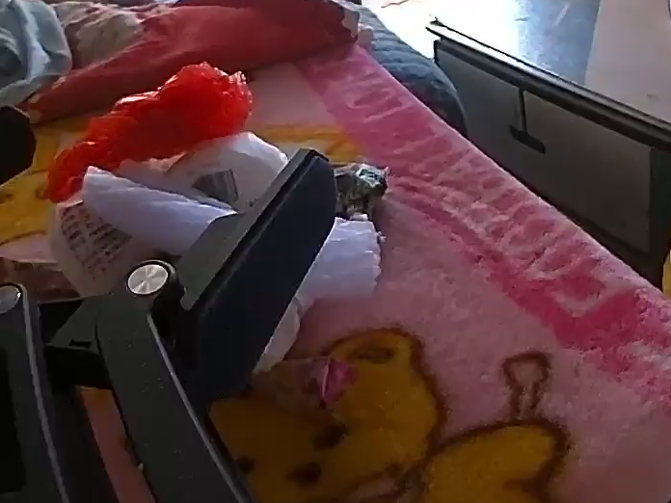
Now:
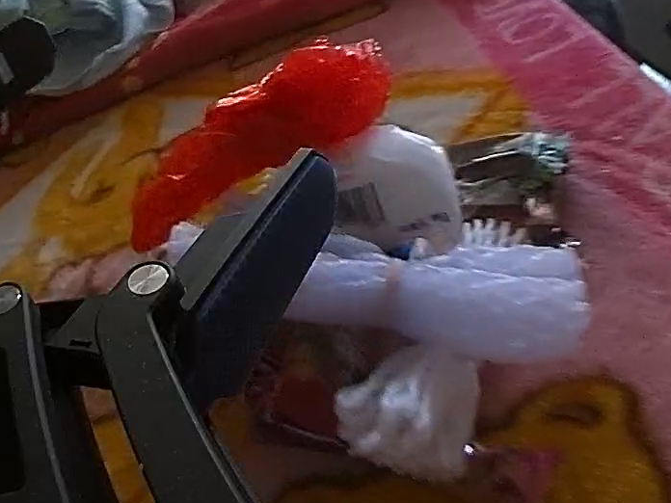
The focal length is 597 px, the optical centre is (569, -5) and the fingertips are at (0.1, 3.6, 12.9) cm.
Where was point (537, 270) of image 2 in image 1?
[343, 228]
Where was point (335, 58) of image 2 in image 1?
[212, 75]
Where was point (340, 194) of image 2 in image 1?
[208, 176]
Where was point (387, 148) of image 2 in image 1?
[244, 146]
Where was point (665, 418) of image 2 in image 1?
[442, 359]
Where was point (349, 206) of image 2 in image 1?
[214, 186]
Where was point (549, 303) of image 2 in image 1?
[347, 243]
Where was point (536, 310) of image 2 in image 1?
[338, 248]
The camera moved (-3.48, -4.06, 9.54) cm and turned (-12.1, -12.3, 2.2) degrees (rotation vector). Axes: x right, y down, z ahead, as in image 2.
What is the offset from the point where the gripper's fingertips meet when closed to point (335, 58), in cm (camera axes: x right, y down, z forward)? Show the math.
In image 1: (212, 75)
Lens distortion: too large to triangulate
Depth ≈ 24.2 cm
Right of the camera ≈ -10.1 cm
Down from the camera ≈ 2.7 cm
From the fingertips = (right, down, depth) - fingertips = (-10.1, 2.7, 24.2) - (0.1, 3.6, 12.9) = (-10.2, -0.9, 11.3) cm
Would closing now pinch that exact spot? no
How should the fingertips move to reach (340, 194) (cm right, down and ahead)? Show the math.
In image 1: (208, 176)
Lens distortion: too large to triangulate
Depth ≈ 22.8 cm
Right of the camera ≈ -9.7 cm
Down from the camera ≈ 8.4 cm
From the fingertips = (right, down, depth) - fingertips = (-9.7, 8.4, 22.8) - (0.1, 3.6, 12.9) = (-9.8, 4.8, 9.9) cm
Would closing now pinch that exact spot? no
